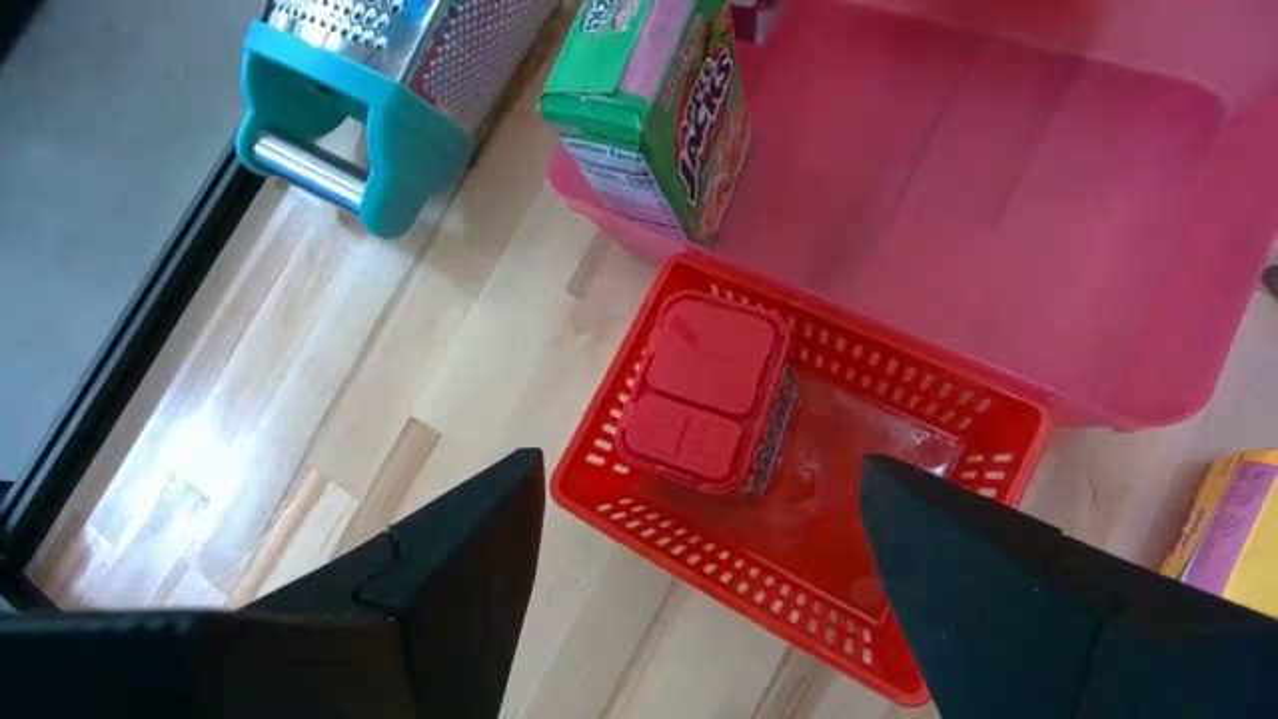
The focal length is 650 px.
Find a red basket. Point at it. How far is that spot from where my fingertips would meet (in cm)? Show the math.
Where the fingertips would meet: at (704, 479), depth ~ 11.0 cm
Red basket: at (769, 552), depth ~ 28.2 cm
Ahead = object depth - fingertip depth = 28.2 - 11.0 = 17.2 cm
Right of the fingertips ~ 4.4 cm
Down from the fingertips ~ 6.2 cm
Straight-line distance = sqrt(ahead**2 + right**2 + down**2) = sqrt(17.2**2 + 4.4**2 + 6.2**2) = 18.8 cm
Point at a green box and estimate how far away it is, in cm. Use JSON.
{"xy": [653, 132], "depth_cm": 22.6}
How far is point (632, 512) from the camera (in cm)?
27.0
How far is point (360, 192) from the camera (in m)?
0.327
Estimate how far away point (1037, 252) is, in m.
0.283
